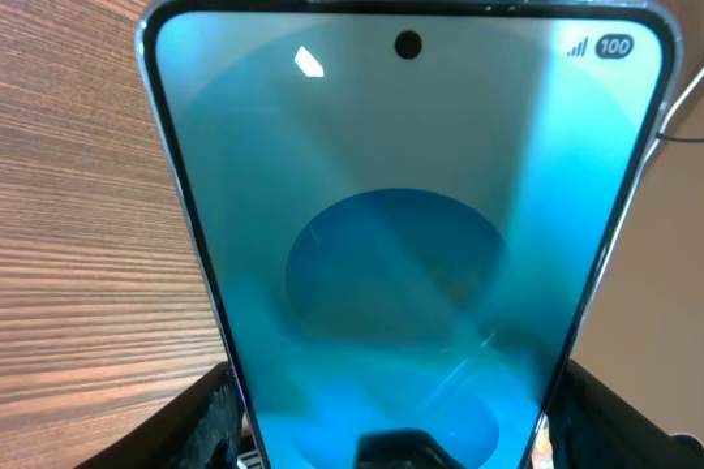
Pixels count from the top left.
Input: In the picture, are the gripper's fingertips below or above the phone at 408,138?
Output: below
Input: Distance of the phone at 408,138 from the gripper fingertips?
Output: 0.057 meters
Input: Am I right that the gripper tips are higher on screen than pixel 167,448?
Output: yes
